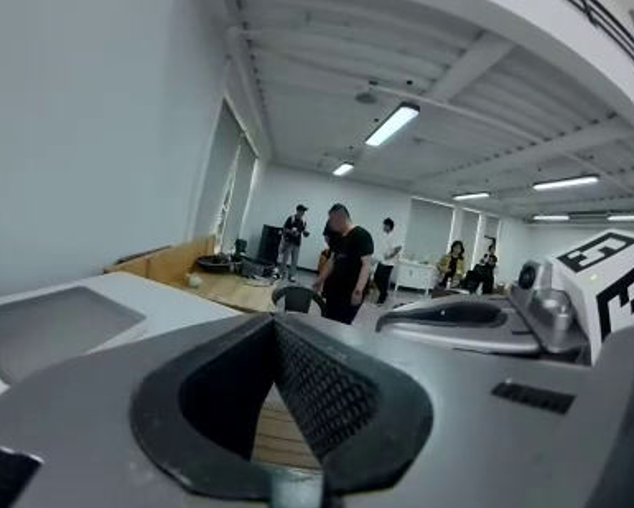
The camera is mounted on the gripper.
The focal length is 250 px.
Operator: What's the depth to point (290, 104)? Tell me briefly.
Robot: The camera sees point (290, 104) at a depth of 298.1 cm.
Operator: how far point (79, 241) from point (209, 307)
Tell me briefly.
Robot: The real-world distance between point (79, 241) and point (209, 307) is approximately 61.9 cm.
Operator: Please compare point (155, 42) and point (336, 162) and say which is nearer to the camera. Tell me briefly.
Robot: Between point (336, 162) and point (155, 42), the nearer to the camera turns out to be point (155, 42).
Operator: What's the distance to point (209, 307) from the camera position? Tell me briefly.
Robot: From where the picture was taken, point (209, 307) is about 82.0 cm away.
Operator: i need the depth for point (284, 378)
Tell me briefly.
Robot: The range from the camera to point (284, 378) is 10.8 cm.
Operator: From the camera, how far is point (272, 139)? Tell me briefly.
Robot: Point (272, 139) sits 458.1 cm from the camera.
